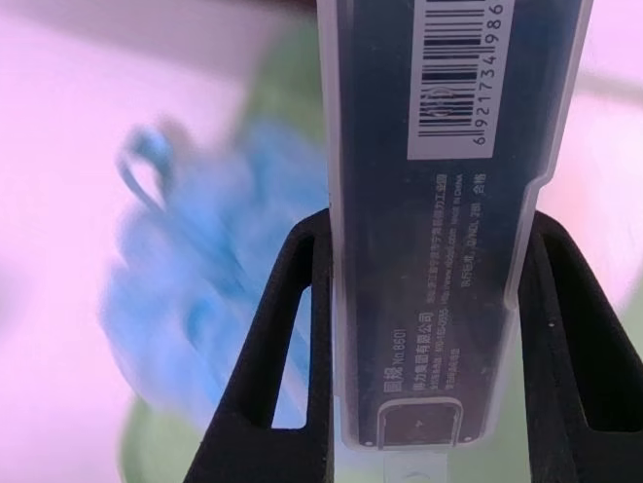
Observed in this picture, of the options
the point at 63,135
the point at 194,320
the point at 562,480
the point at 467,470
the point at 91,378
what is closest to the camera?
the point at 562,480

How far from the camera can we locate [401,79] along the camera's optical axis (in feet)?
0.27

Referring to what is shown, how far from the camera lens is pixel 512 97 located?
84 millimetres

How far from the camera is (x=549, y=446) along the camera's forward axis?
3.14 inches

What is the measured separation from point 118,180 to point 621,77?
10.54 inches

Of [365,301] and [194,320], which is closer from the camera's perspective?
[365,301]

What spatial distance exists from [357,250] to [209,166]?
142 millimetres

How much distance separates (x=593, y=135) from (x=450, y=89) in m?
0.20

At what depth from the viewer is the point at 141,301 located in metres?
0.23

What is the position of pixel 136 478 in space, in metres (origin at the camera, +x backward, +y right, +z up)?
(-0.333, -0.096, -0.124)

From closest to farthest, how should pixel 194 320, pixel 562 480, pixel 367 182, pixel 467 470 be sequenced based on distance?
pixel 562 480, pixel 367 182, pixel 194 320, pixel 467 470

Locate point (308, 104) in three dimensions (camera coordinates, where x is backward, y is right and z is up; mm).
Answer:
(-329, -6, 70)

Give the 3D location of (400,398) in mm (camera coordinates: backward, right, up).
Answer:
(-123, 16, -31)

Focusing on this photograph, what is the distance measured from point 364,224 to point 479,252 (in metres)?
0.02

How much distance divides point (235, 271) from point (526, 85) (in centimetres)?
14.8

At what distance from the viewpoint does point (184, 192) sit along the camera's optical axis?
0.765 ft

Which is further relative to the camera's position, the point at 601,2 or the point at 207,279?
the point at 601,2

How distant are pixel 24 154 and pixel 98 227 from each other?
0.07 meters

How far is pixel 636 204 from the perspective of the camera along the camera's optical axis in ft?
0.80

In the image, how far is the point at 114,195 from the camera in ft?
1.20

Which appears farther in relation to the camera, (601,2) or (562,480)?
(601,2)

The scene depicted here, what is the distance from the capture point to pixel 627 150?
0.25m

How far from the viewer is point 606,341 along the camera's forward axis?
8.6 cm
